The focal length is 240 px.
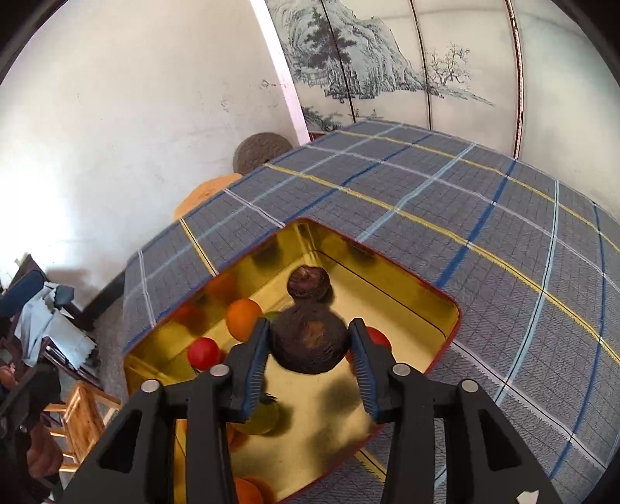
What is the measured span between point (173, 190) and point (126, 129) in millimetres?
556

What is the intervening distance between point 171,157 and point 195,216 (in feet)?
3.978

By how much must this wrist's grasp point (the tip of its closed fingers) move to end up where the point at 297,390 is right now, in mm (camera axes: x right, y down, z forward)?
(-10, 61, 37)

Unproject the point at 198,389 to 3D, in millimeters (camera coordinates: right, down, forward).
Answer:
(-35, 40, 63)

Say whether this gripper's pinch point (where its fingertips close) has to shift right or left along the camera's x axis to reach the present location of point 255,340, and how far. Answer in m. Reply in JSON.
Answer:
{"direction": "left", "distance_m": 0.023}

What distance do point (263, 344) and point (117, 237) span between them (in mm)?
1742

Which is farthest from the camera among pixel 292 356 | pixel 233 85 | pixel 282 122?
pixel 282 122

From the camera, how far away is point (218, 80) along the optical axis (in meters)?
1.121

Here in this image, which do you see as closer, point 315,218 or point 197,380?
point 197,380

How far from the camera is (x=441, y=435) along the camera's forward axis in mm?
114

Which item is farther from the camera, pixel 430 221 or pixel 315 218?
pixel 315 218

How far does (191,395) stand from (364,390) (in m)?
0.057

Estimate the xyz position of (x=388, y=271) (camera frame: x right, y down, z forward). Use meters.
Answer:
(0.061, 0.006, 0.174)

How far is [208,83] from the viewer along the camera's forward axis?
43.26 inches

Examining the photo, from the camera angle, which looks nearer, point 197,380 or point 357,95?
point 197,380

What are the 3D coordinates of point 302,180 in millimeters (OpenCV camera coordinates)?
(-10, -145, 393)

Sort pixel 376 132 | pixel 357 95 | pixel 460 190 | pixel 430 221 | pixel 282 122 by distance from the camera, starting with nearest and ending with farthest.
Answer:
1. pixel 430 221
2. pixel 460 190
3. pixel 376 132
4. pixel 357 95
5. pixel 282 122

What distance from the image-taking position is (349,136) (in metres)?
0.505

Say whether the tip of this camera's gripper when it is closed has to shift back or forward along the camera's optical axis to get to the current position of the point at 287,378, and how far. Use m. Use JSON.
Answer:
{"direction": "forward", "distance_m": 0.045}

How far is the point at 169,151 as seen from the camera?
1204 mm

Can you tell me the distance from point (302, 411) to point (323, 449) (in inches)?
1.36

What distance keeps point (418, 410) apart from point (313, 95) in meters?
1.683

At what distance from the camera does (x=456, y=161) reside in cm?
33.5

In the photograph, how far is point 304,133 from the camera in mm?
1624

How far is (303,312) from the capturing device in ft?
0.350

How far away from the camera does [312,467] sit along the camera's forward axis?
0.399ft

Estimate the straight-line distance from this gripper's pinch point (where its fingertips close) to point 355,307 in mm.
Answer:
85
